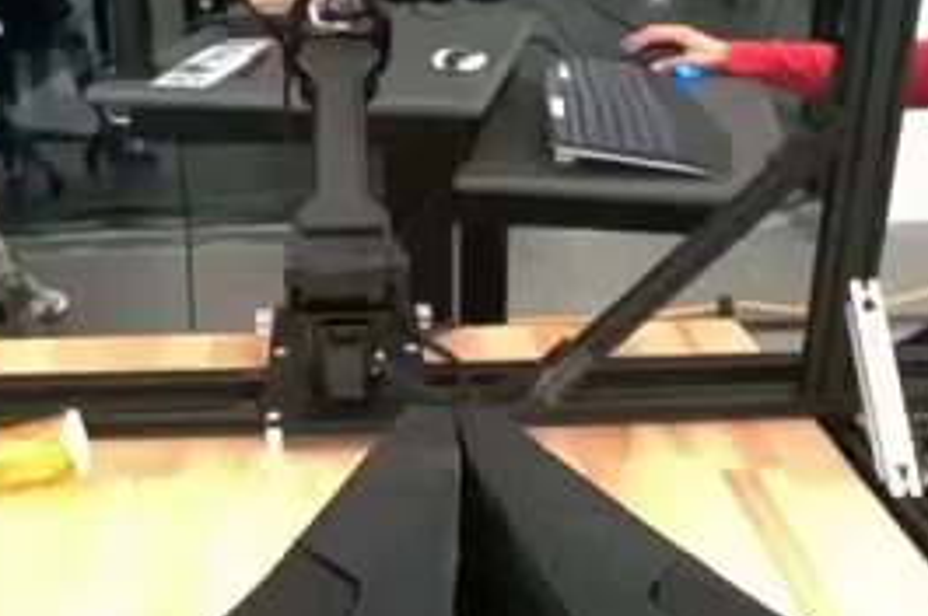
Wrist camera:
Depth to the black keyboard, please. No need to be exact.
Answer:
137 cm
